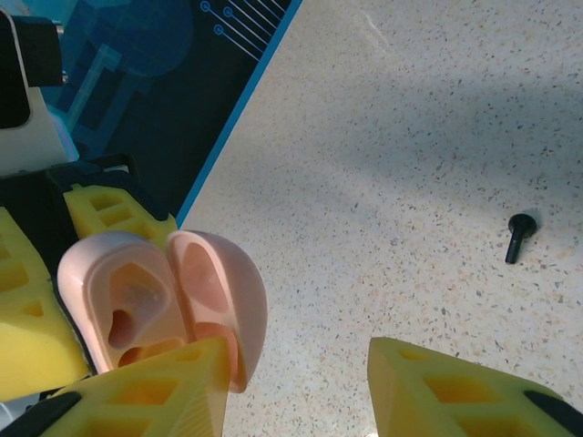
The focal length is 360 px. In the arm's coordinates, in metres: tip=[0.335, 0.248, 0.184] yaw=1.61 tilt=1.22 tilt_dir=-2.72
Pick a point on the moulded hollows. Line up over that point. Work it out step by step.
Moulded hollows: at (123, 314)
Going straight down, the gripper lands at: (298, 354)
Error right in the image ≈ -0.020 m
Error up in the image ≈ 0.007 m
Image right, in the arm's axes = (cos(yaw), sin(yaw)) = (cos(1.61), sin(1.61)) = (-0.039, 0.999)
Image up, in the arm's axes = (-sin(yaw), cos(yaw)) = (-0.999, -0.039)
Move = error right × image right + error up × image up = -0.020 × (-0.039, 0.999) + 0.007 × (-0.999, -0.039) = (-0.006, -0.020) m
Goal = tip + move = (0.335, 0.248) + (-0.006, -0.020) = (0.329, 0.228) m
Length of the move = √((-0.006)² + (-0.020)²) = 0.021 m
Already lined up (within 0.02 m)? 0.021 ≥ 0.02, so no
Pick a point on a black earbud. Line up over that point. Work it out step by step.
Black earbud: at (519, 235)
Going straight down, the gripper lands at: (298, 354)
Error right in the image ≈ 0.033 m
Error up in the image ≈ 0.092 m
Image right, in the arm's axes = (cos(yaw), sin(yaw)) = (cos(1.61), sin(1.61)) = (-0.039, 0.999)
Image up, in the arm's axes = (-sin(yaw), cos(yaw)) = (-0.999, -0.039)
Move = error right × image right + error up × image up = 0.033 × (-0.039, 0.999) + 0.092 × (-0.999, -0.039) = (-0.093, 0.029) m
Goal = tip + move = (0.335, 0.248) + (-0.093, 0.029) = (0.242, 0.277) m
Length of the move = √((-0.093)² + 0.029²) = 0.097 m
Already lined up (within 0.02 m)? 0.097 ≥ 0.02, so no
